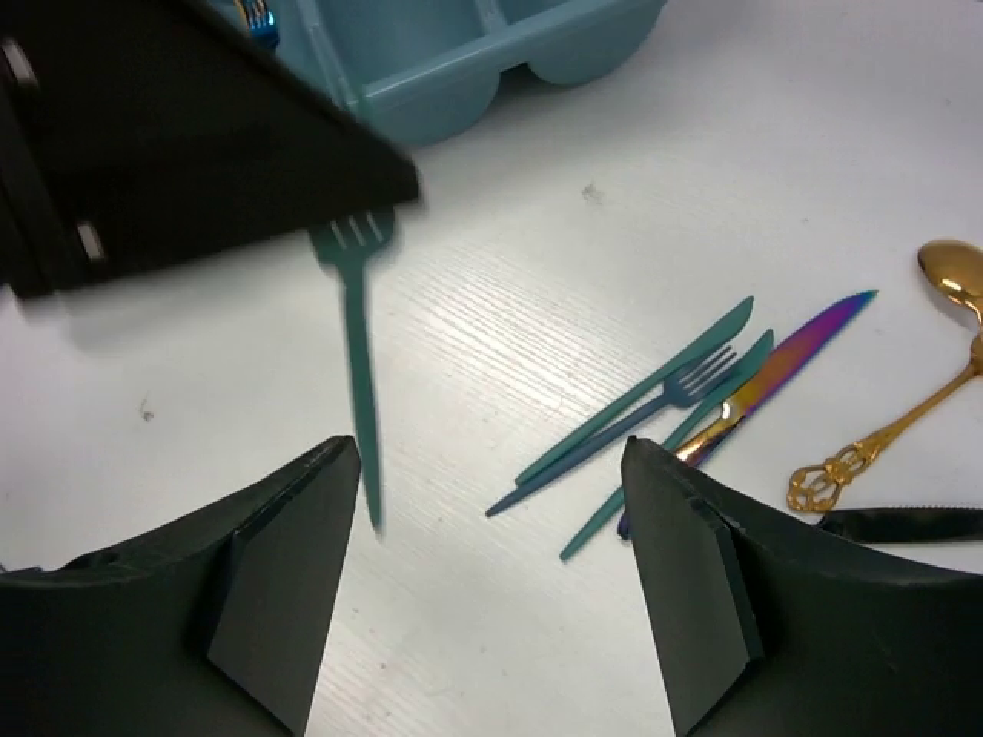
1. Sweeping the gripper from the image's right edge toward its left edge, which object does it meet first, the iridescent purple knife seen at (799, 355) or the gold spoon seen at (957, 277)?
the gold spoon
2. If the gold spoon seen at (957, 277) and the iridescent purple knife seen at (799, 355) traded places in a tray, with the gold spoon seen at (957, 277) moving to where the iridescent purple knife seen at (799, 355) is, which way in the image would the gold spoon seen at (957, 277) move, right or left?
left
